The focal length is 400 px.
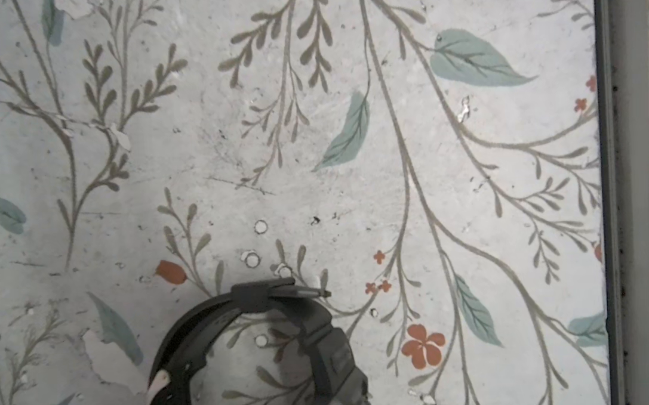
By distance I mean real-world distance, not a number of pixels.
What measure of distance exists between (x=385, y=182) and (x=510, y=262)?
5.1cm

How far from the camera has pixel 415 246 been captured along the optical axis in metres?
0.139

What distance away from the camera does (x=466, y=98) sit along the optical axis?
134mm

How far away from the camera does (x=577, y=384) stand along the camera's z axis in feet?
0.463

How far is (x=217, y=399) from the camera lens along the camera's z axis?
0.145m

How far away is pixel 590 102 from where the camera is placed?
0.436ft

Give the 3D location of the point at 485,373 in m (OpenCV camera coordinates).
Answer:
(0.058, 0.058, 0.142)

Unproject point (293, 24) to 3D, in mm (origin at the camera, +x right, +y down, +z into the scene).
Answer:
(-10, -52, 133)

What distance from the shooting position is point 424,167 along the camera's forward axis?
136mm

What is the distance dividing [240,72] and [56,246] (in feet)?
0.290

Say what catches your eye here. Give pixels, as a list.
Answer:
- loose black watch (334,368)

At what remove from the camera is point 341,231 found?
13.9 centimetres

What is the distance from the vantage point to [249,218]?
0.139 m

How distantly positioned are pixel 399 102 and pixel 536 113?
4.4 centimetres

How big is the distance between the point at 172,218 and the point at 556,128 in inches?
5.16
